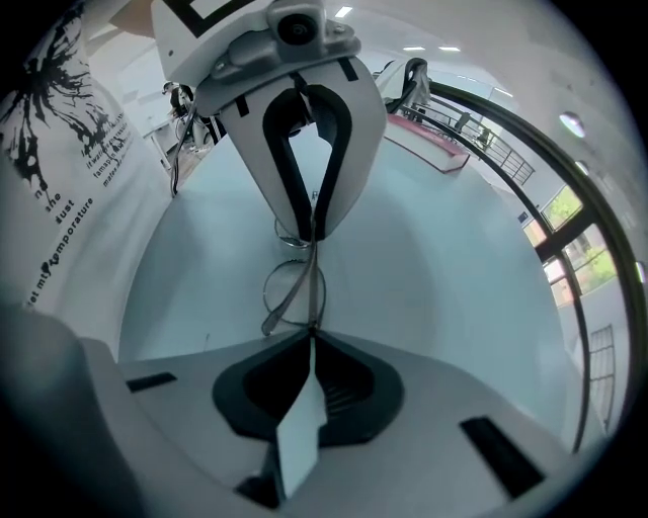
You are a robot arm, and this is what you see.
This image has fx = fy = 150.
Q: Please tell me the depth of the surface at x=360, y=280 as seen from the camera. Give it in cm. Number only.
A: 14.1
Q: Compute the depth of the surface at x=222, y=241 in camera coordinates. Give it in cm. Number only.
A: 16.2
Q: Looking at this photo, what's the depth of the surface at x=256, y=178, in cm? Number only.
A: 8.4
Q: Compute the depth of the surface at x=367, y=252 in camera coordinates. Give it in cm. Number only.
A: 15.7
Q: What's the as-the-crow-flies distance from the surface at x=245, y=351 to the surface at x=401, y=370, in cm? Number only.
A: 14.7
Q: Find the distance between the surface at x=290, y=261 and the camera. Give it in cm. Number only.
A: 14.9
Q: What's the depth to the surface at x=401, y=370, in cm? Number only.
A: 11.5
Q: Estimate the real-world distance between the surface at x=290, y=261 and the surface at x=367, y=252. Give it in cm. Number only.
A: 8.0
